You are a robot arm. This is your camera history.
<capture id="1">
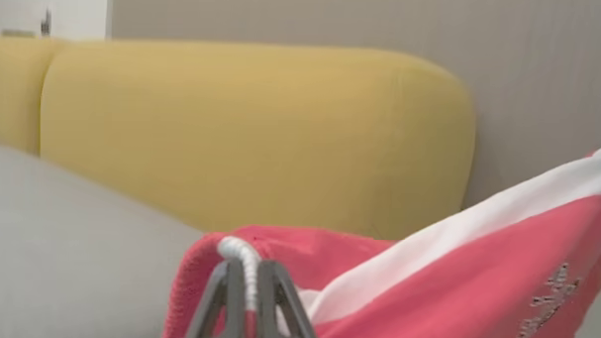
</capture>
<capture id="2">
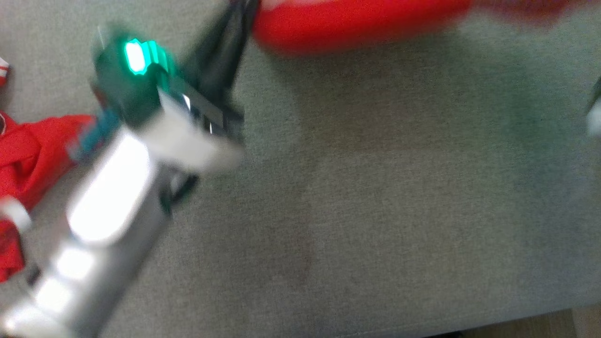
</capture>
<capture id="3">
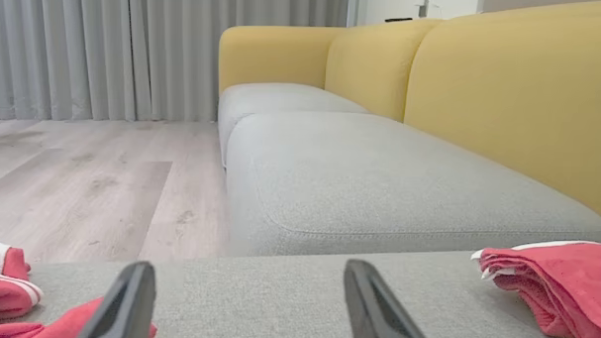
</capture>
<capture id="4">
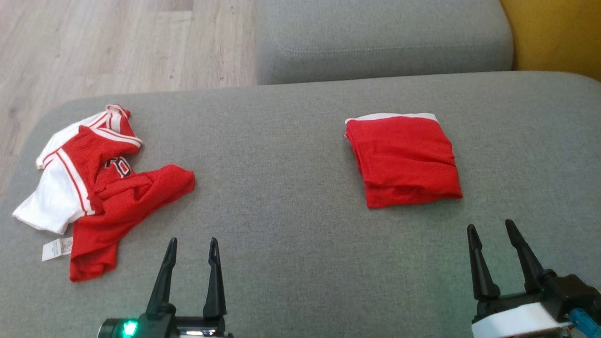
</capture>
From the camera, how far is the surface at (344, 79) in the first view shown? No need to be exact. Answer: about 739 millimeters
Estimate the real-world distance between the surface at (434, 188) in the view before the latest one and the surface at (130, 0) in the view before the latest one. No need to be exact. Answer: about 3206 millimeters
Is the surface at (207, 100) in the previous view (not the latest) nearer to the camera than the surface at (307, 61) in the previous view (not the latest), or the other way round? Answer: the surface at (307, 61) in the previous view (not the latest)
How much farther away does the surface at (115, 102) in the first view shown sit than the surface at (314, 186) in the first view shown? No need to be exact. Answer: about 359 millimeters
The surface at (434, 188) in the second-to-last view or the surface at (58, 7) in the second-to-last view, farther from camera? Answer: the surface at (58, 7) in the second-to-last view
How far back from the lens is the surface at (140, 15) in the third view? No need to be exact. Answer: about 3460 millimeters
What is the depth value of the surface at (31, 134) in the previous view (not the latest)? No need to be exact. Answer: about 2852 millimeters
